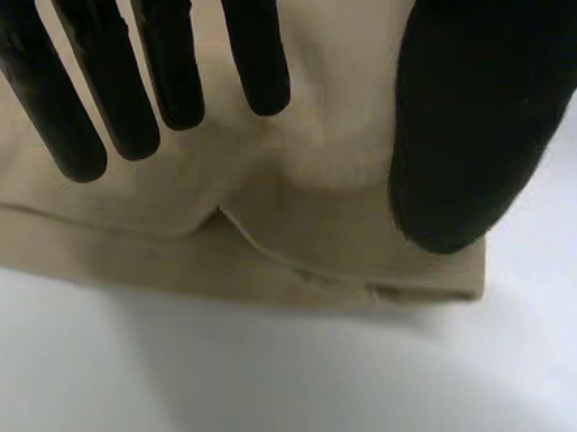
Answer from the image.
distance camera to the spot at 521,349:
21.1cm
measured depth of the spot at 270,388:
19.8cm
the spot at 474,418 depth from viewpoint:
19.7cm
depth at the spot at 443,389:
20.2cm
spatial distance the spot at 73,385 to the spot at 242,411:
6.7cm
